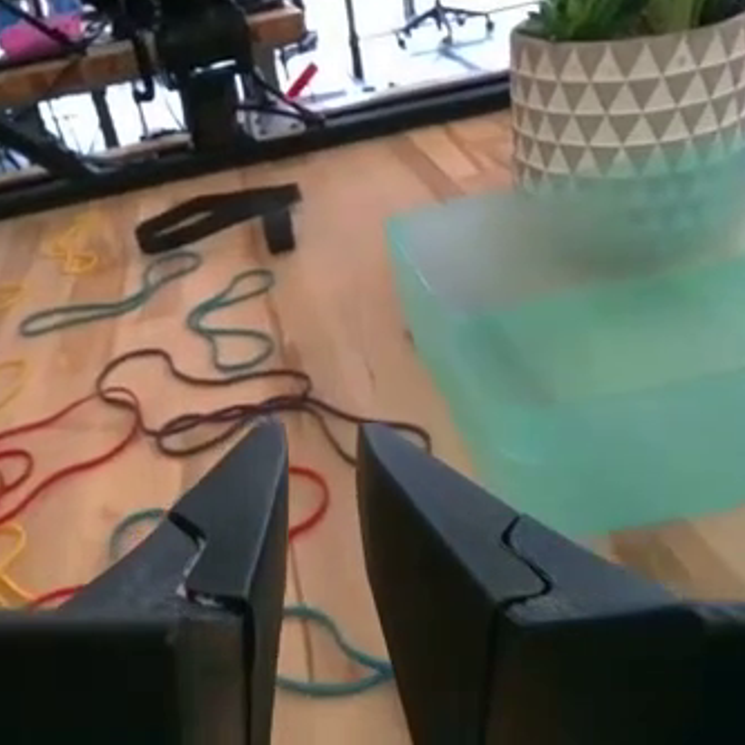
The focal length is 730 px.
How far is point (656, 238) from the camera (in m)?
0.40
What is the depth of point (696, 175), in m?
0.39
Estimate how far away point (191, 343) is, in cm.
44.1
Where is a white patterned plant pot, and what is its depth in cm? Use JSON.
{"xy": [632, 106], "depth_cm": 37.6}
